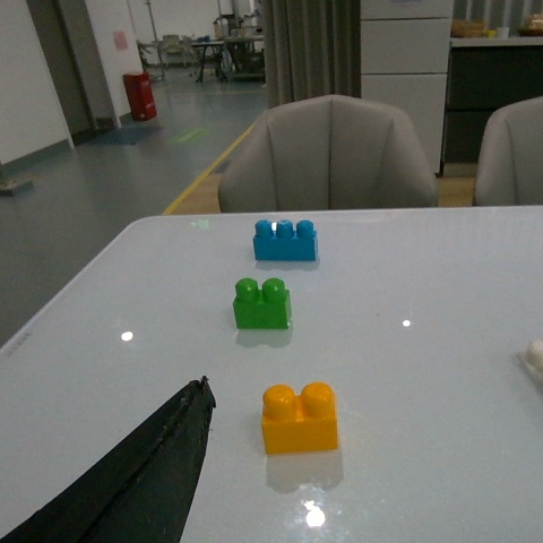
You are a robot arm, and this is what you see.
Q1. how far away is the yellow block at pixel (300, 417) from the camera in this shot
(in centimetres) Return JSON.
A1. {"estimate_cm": 37.4}

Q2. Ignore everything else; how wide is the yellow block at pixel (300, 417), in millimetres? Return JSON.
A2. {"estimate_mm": 63}

